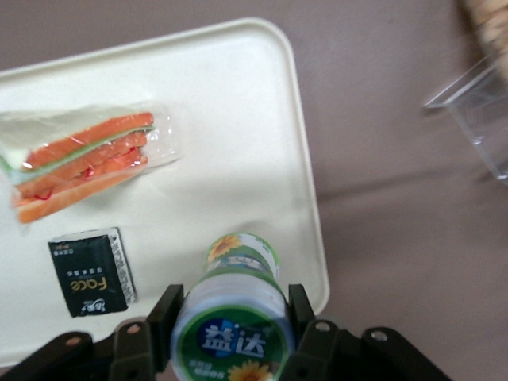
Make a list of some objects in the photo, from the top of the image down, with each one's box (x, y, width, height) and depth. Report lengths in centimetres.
- white tray: [0, 19, 329, 347], 25.6 cm
- clear plastic container: [425, 59, 83, 125], 25.1 cm
- wrapped sandwich: [0, 108, 154, 115], 18.2 cm
- black tissue packet: [48, 228, 88, 89], 26.1 cm

